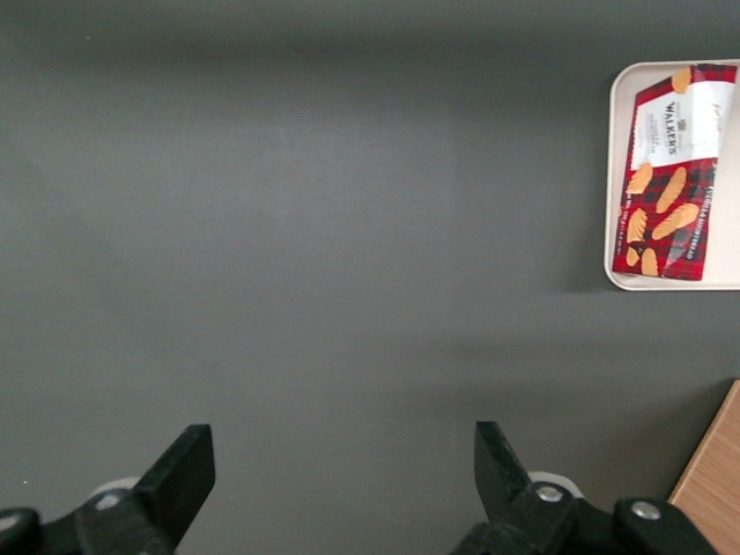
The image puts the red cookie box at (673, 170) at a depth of 46.1 centimetres.
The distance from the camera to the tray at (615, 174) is 53.7 centimetres.
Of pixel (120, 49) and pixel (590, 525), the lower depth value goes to pixel (590, 525).
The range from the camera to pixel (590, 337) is 56.1 centimetres.
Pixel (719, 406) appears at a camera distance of 56.2 centimetres.
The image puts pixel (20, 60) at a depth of 55.8 centimetres.
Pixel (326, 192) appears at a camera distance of 55.7 centimetres.
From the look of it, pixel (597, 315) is 55.7 centimetres from the camera.
